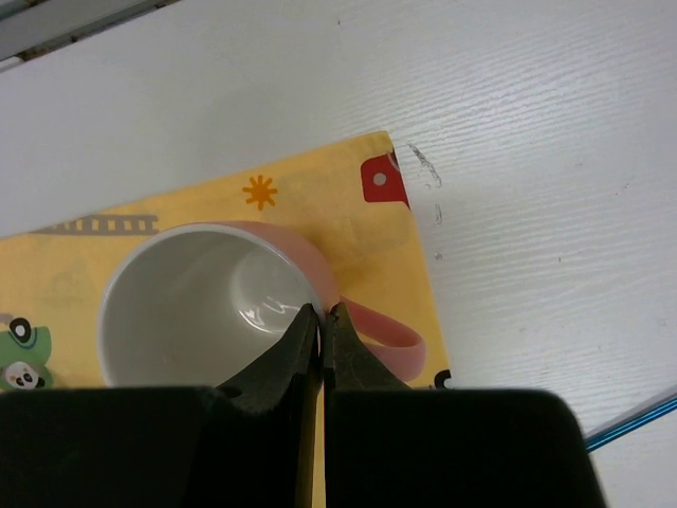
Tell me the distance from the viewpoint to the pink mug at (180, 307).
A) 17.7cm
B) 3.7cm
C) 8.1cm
A) 17.7cm
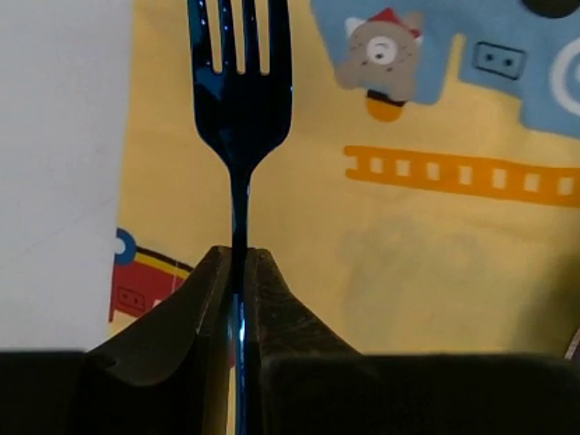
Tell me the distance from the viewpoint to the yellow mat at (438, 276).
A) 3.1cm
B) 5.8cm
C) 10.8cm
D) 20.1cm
D) 20.1cm
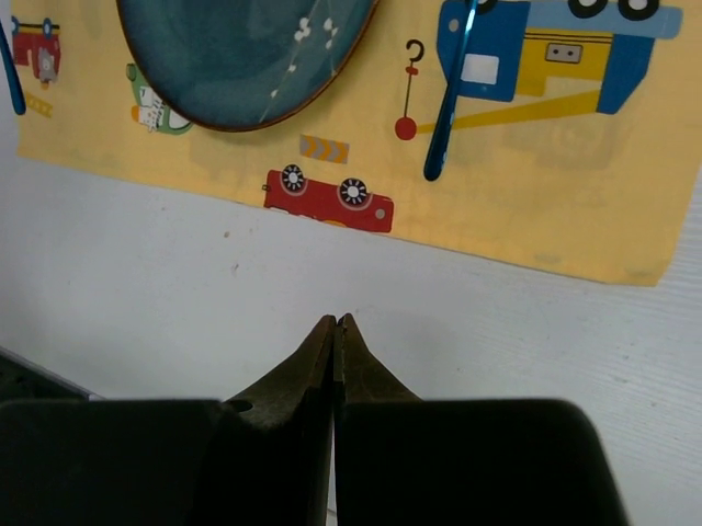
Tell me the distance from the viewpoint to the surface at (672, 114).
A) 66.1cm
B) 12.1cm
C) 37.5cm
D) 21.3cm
D) 21.3cm
